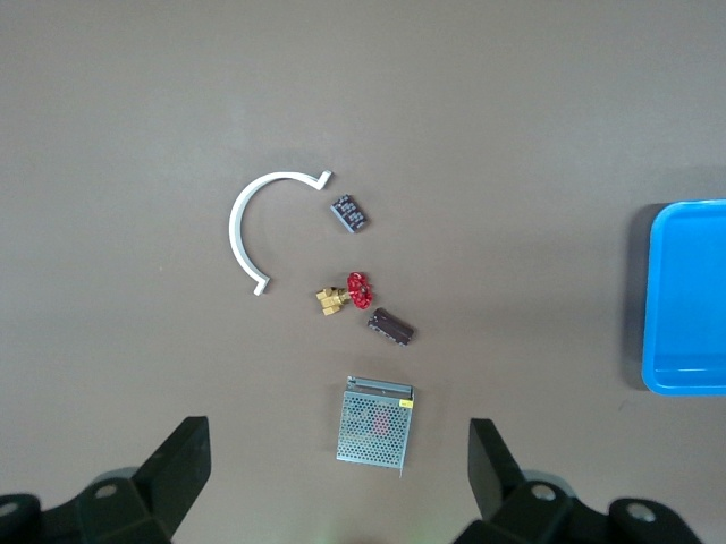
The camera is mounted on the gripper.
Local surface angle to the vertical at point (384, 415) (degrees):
86 degrees
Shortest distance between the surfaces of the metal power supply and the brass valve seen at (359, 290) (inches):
4 inches
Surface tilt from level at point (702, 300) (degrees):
1 degree
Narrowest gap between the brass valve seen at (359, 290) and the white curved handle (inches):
3 inches
